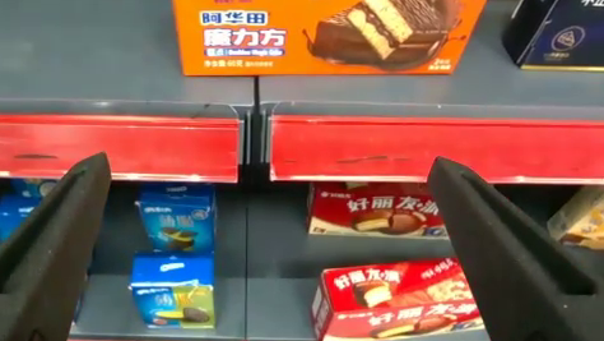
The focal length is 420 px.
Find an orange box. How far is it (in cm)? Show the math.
Pixel: (286, 13)
Edges: (175, 13), (479, 13)
Size in the image = 479 − 175 = 304 px
Actual size ≈ 17.0 cm
Distance from the camera = focal length × actual size / size in the image = 420 × 17.0 / 304 = 23.5 cm
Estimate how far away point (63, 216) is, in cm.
9.5
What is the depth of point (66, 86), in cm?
26.2
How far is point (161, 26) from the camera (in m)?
0.306
